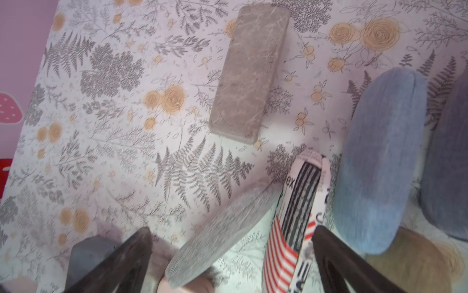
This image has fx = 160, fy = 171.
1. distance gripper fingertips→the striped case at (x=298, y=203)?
About 9.5 centimeters
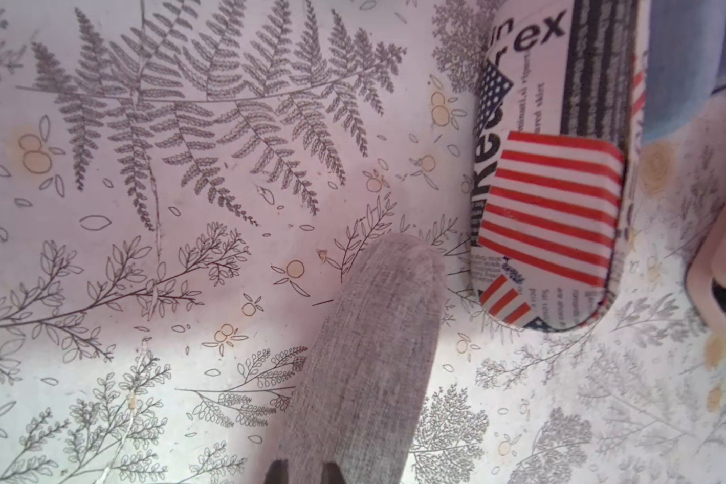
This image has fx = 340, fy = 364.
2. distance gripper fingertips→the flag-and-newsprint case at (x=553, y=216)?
About 13.9 centimeters
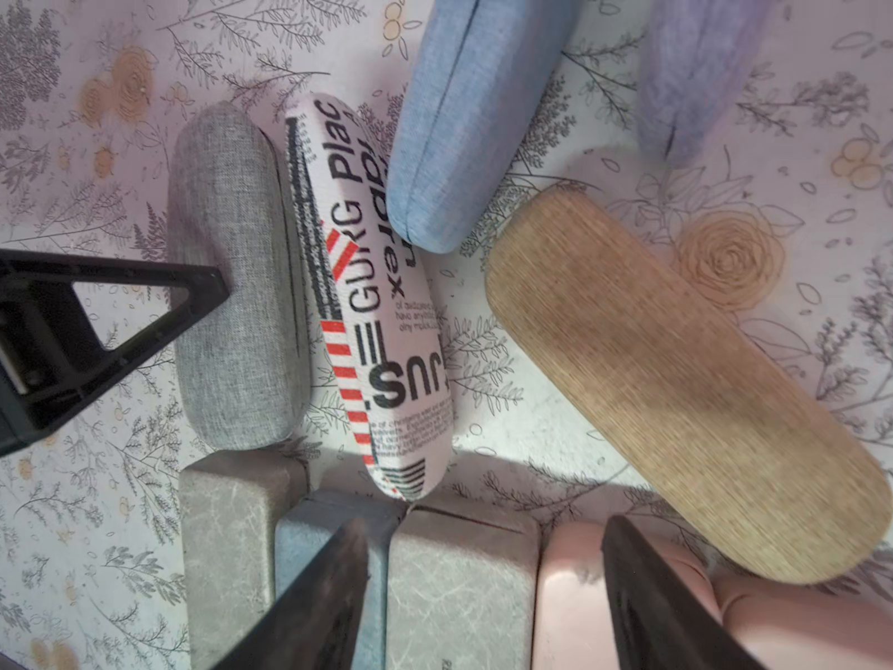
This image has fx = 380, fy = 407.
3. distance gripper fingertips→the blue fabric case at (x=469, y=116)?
About 12.8 centimeters
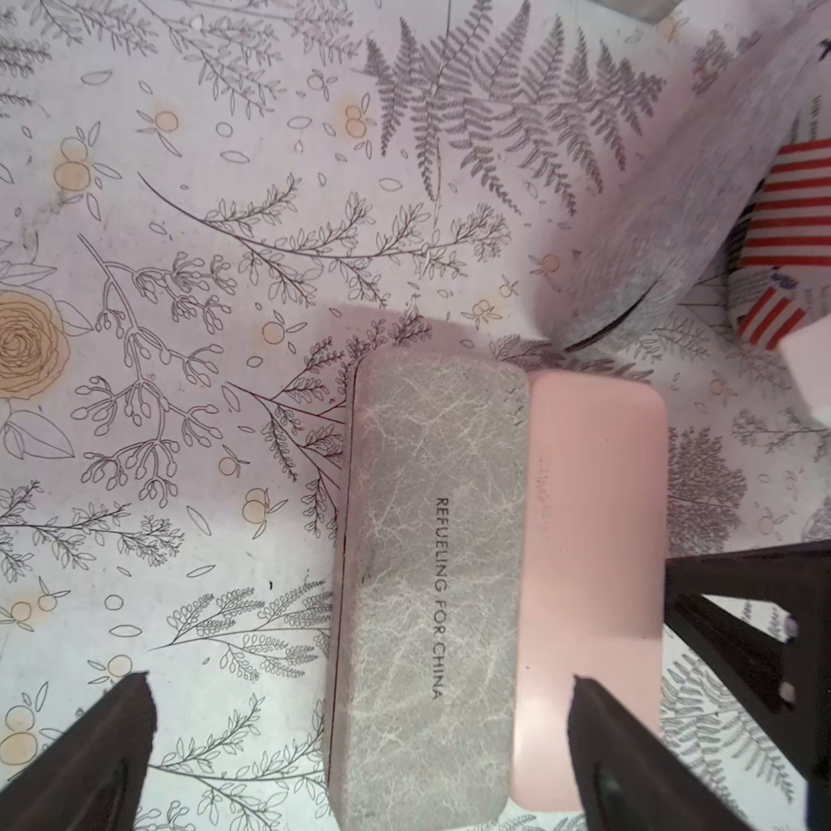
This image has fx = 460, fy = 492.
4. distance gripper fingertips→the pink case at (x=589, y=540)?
About 12.6 centimeters
